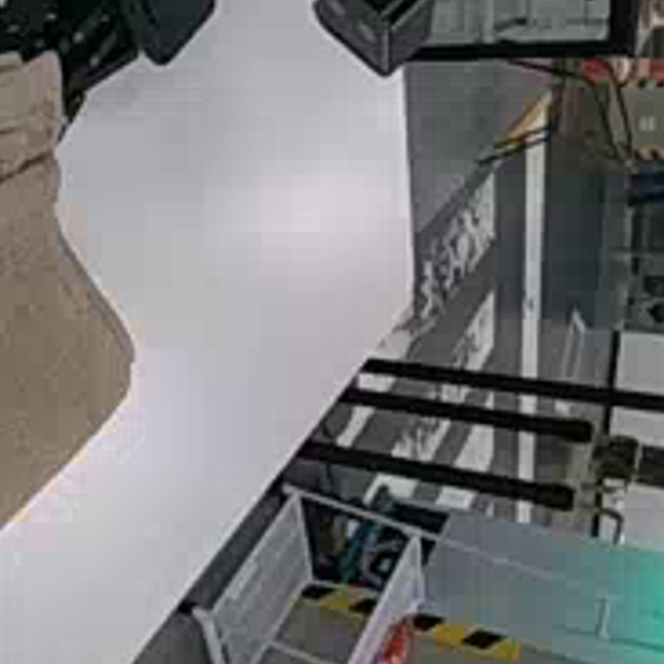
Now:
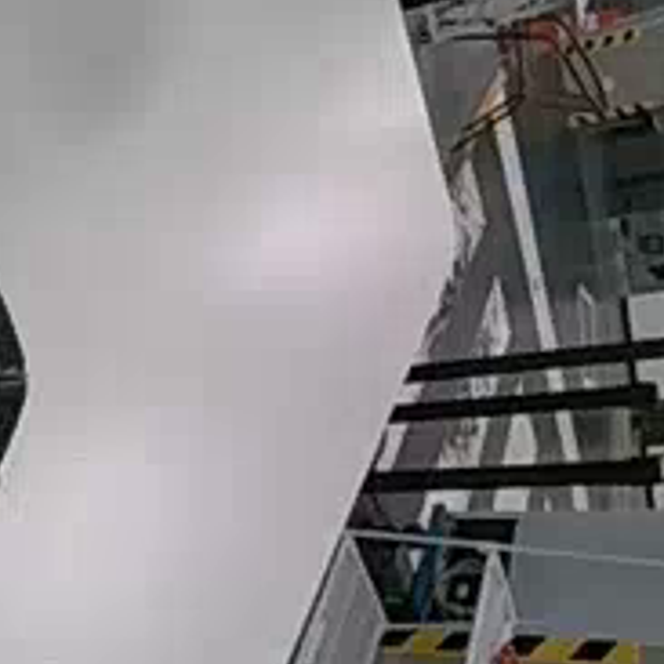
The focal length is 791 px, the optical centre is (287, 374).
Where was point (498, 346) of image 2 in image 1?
[479, 355]
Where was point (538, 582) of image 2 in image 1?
[450, 572]
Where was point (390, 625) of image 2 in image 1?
[315, 581]
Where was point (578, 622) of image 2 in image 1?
[475, 612]
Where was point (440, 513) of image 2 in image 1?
[382, 494]
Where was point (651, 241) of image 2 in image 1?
[656, 282]
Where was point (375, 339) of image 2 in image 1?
[323, 362]
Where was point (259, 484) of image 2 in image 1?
[222, 443]
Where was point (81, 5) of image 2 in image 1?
[183, 164]
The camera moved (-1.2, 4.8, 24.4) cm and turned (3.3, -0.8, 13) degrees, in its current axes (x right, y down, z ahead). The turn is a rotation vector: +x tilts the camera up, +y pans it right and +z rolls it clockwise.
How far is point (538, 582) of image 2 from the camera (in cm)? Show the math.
Match in image 1: (450, 572)
Lens distortion: small
Corrected for the turn = (450, 572) rotated by (-3.3, 0.8, -13) degrees = (510, 577)
Parallax in x = 510 - 538 = -28 px
Pixels from centre = 510 - 287 = 223 px
Depth = (focal length * move right - pixels from centre * move ahead) / parallax = (791 * (-1.2) - 223 * 24.4) / (-28) = (-949.2 - 5441.2) / (-28) = -6390.4 / (-28) = 228.2 cm
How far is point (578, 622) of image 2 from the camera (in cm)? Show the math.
Match in image 1: (475, 612)
Lens distortion: small
Corrected for the turn = (475, 612) rotated by (-3.3, 0.8, -13) degrees = (545, 612)
Parallax in x = 545 - 578 = -33 px
Pixels from centre = 545 - 287 = 258 px
Depth = (focal length * move right - pixels from centre * move ahead) / parallax = (791 * (-1.2) - 258 * 24.4) / (-33) = (-949.2 - 6295.2) / (-33) = -7244.4 / (-33) = 219.5 cm
